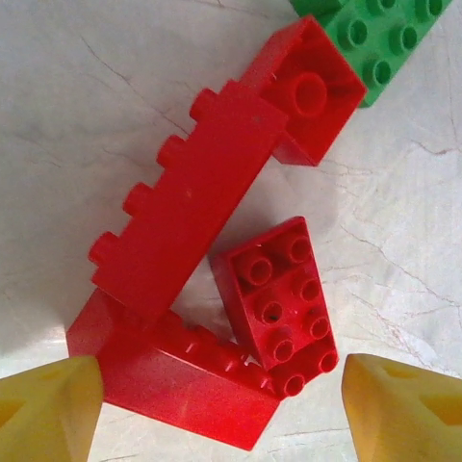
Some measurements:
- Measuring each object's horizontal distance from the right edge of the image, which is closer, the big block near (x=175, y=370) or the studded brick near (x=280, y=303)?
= the studded brick
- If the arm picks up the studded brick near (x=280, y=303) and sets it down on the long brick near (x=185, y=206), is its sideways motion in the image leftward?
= yes
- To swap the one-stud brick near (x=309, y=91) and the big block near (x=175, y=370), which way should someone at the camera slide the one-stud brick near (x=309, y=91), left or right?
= left
